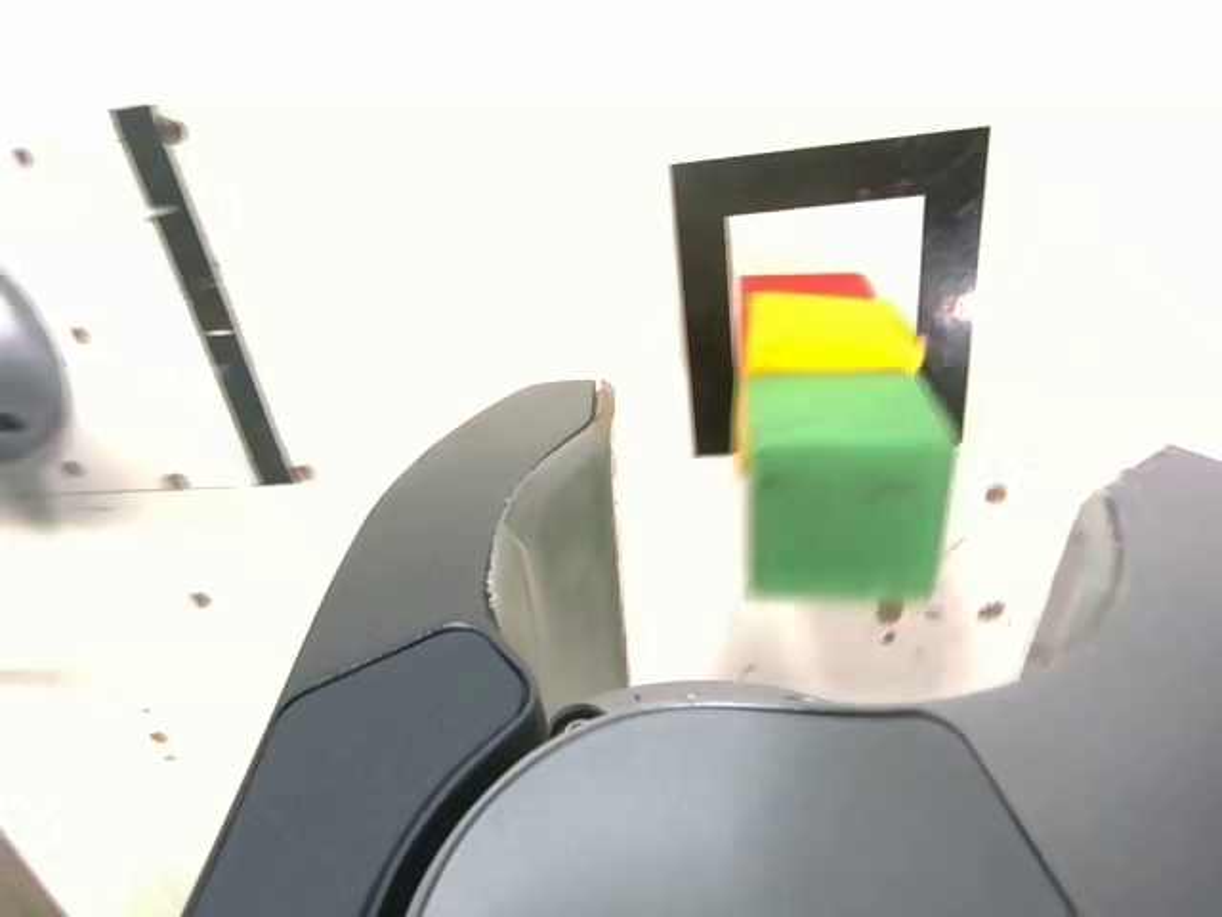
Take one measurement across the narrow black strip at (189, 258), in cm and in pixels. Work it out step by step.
True span ≈ 14.8 cm
Opposite edges: (129, 108), (280, 482)
Span in the image = √((280 − 129)² + (482 − 108)²) = 403 px
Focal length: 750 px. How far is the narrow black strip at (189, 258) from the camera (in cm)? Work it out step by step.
Distance from the camera = focal length × true span / span in the image = 750 × 14.8 / 403 = 27.5 cm
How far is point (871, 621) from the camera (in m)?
0.313
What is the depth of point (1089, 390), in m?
0.255
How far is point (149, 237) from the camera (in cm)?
27.6
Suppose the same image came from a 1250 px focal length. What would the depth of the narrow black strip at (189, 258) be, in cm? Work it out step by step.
Distance from the camera = focal length × true span / span in the image = 1250 × 14.8 / 403 = 45.9 cm
